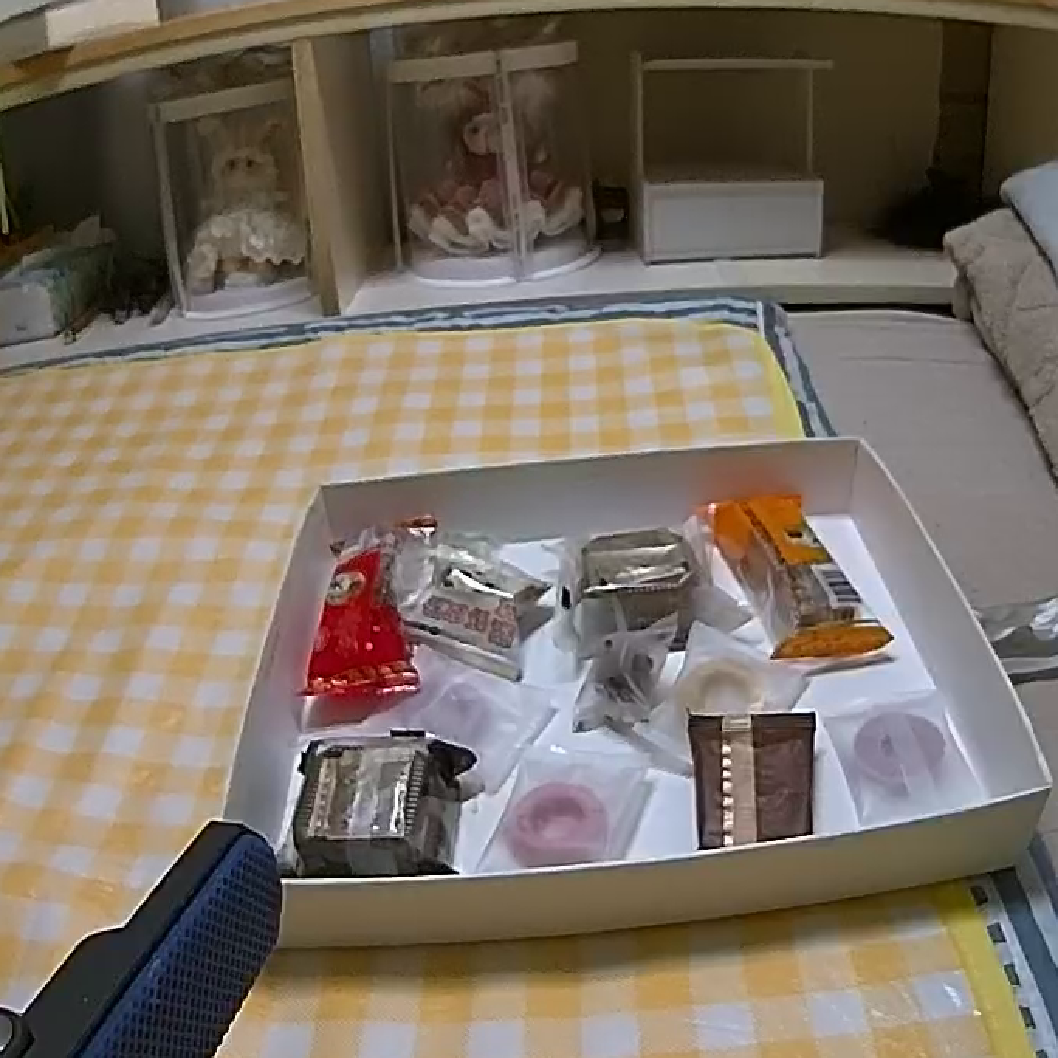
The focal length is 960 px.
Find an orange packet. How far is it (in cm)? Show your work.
Pixel: (800, 577)
Opposite edges: (751, 606), (830, 554)
Size in pixels = √((830 − 751)² + (606 − 554)²) = 95 px
Physical size ≈ 4.6 cm
Distance = focal length × physical size / size in pixels = 960 × 4.6 / 95 = 46.5 cm
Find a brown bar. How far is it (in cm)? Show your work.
Pixel: (756, 778)
Opposite edges: (692, 781), (813, 779)
Size in pixels = √((813 − 692)² + (781 − 779)²) = 121 px
Physical size ≈ 4.8 cm
Distance = focal length × physical size / size in pixels = 960 × 4.8 / 121 = 38.1 cm
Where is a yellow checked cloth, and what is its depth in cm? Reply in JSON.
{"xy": [10, 561], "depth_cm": 49.5}
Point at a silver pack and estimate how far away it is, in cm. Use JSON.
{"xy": [374, 809], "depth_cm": 33.6}
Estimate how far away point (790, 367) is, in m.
0.682
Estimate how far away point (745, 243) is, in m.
0.832
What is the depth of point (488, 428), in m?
0.609
